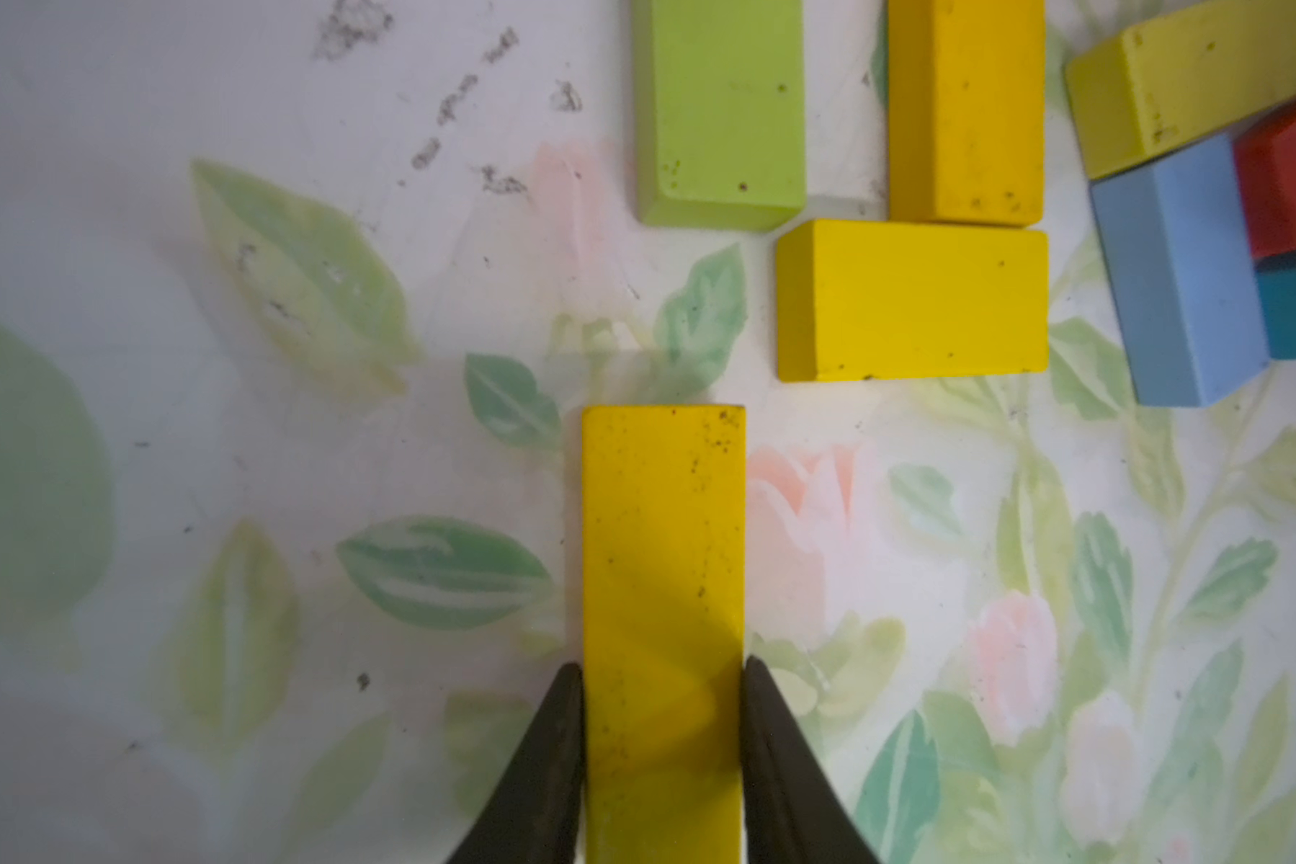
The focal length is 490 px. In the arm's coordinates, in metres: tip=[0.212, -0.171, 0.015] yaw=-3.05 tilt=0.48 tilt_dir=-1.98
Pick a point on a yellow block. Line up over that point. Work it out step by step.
Yellow block: pixel (664, 524)
Going straight down, the gripper lands at: (666, 692)
Gap right in the image ~ -0.002 m
Gap up in the image ~ 0.033 m
Image right, in the arm's axes = (cos(yaw), sin(yaw)) = (cos(-3.05), sin(-3.05)) = (-0.996, -0.091)
Image up, in the arm's axes = (-sin(yaw), cos(yaw)) = (0.091, -0.996)
Move = gap right * image right + gap up * image up = -0.002 * (-0.996, -0.091) + 0.033 * (0.091, -0.996) = (0.005, -0.033) m
Target = tip + move = (0.212, -0.171) + (0.005, -0.033) = (0.217, -0.204) m
Length of the move = sqrt(0.005**2 + (-0.033)**2) = 0.033 m
Lined up before the move (within 0.02 m)? 0.033 >= 0.02, so no
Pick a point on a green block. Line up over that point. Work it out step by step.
Green block: pixel (720, 112)
Going straight down, the gripper lands at: (666, 692)
Gap right in the image ~ 0.008 m
Gap up in the image ~ 0.102 m
Image right, in the arm's axes = (cos(yaw), sin(yaw)) = (cos(-3.05), sin(-3.05)) = (-0.996, -0.091)
Image up, in the arm's axes = (-sin(yaw), cos(yaw)) = (0.091, -0.996)
Move = gap right * image right + gap up * image up = 0.008 * (-0.996, -0.091) + 0.102 * (0.091, -0.996) = (0.001, -0.102) m
Target = tip + move = (0.212, -0.171) + (0.001, -0.102) = (0.213, -0.273) m
Length of the move = sqrt(0.001**2 + (-0.102)**2) = 0.102 m
Lined up before the move (within 0.02 m)? 0.102 >= 0.02, so no
